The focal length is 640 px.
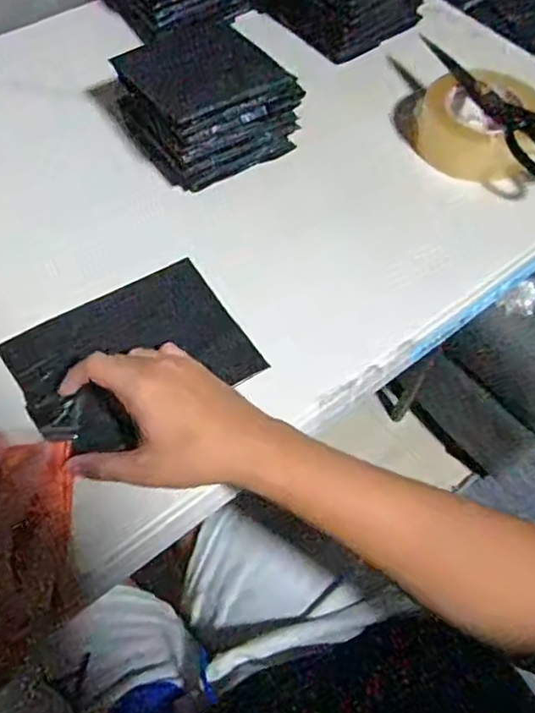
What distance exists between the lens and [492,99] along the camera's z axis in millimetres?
633

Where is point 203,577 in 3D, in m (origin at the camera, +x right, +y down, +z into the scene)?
(-0.064, 0.218, 0.640)

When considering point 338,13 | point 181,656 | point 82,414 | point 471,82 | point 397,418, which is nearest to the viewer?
point 82,414

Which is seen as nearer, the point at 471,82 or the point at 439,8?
the point at 471,82

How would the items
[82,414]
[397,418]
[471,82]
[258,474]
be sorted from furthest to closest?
[397,418] → [471,82] → [82,414] → [258,474]

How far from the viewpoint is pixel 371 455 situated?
1387mm

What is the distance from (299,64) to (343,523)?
0.591m

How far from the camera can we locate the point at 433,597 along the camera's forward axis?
43.6 centimetres

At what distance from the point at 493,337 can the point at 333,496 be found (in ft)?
2.447

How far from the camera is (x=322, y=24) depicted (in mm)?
757

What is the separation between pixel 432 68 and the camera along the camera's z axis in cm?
71.0

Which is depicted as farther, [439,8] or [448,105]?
[439,8]

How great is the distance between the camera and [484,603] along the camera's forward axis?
0.435 metres

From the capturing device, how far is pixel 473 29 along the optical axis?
0.797 metres

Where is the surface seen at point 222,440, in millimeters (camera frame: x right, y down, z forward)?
(-31, 56, 433)

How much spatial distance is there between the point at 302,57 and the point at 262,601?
628mm

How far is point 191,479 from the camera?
17.01 inches

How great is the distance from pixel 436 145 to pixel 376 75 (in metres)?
0.157

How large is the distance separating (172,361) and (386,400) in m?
0.931

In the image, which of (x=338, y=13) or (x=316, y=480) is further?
(x=338, y=13)

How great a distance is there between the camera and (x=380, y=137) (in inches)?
31.14

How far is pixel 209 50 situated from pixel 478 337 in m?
0.713

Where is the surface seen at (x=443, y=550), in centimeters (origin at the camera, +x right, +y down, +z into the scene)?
(11.7, 12.9, 44.1)
